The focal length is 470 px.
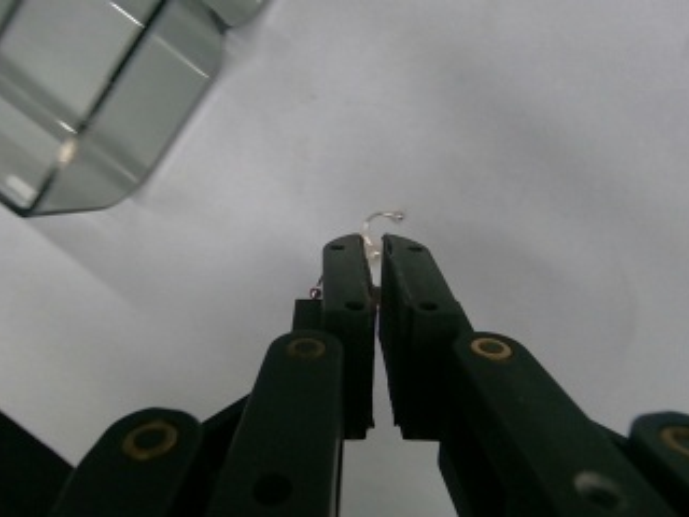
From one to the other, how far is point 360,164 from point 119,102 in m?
0.07

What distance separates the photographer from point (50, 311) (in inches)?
5.84

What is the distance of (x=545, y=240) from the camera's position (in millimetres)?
140

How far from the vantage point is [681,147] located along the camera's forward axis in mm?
135

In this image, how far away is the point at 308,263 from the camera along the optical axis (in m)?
0.14

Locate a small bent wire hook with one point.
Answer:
(397, 216)

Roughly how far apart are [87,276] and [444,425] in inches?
4.83

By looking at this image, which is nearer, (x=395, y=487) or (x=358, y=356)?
(x=358, y=356)

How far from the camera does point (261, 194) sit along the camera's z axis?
5.54 inches

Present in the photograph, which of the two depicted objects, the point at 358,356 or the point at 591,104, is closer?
the point at 358,356

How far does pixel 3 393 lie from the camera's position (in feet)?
0.50

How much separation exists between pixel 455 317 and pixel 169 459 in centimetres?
4.6

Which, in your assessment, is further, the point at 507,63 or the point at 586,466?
the point at 507,63

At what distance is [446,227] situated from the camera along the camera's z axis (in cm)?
14.0

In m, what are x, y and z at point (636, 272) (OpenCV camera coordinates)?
(0.086, 0.004, 0.140)

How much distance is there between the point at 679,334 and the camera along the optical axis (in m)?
0.14

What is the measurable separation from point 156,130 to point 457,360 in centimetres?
10.8

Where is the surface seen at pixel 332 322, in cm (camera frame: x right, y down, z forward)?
(-0.2, 1.0, 7.6)
